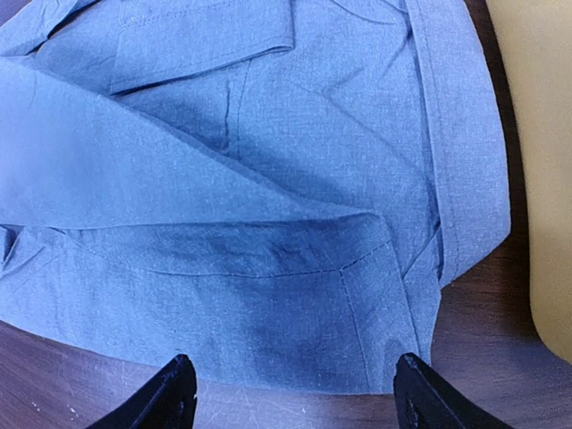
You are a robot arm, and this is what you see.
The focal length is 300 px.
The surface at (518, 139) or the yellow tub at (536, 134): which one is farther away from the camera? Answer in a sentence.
It's the surface at (518, 139).
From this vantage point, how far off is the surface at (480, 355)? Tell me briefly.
About 118 millimetres from the camera.
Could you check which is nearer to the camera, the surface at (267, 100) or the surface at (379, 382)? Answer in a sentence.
The surface at (379, 382) is closest.
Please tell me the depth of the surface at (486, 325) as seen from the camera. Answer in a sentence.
I'd estimate 120 millimetres.
